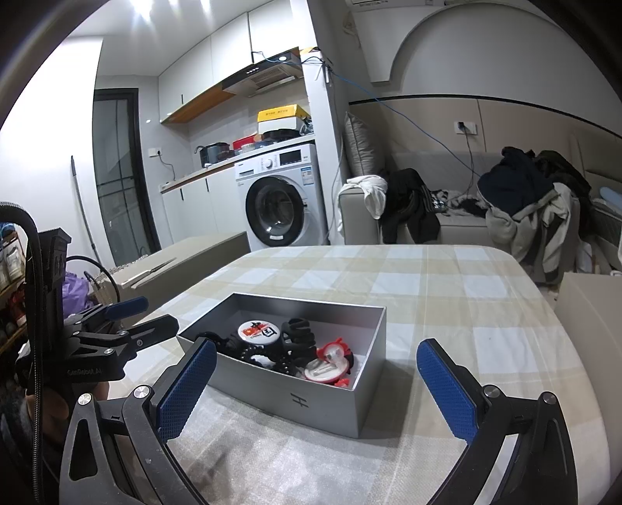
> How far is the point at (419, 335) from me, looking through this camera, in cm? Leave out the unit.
25.0
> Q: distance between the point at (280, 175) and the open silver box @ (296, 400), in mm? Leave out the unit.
1438
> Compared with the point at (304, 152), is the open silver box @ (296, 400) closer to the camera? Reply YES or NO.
YES
